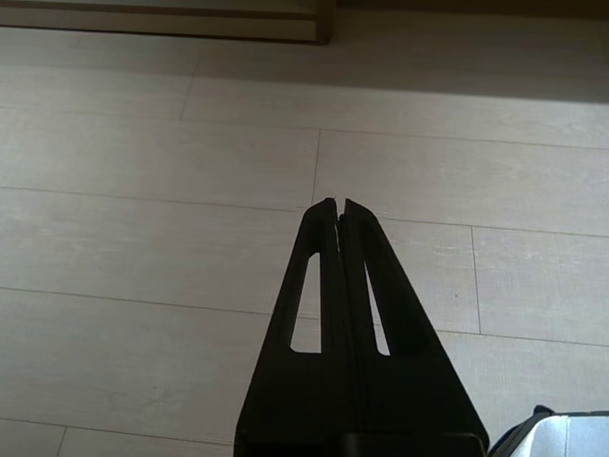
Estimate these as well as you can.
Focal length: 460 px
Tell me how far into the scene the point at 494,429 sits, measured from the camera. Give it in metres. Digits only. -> 0.653
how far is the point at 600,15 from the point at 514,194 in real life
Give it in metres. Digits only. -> 0.572
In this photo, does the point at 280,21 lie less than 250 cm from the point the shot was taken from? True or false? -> true
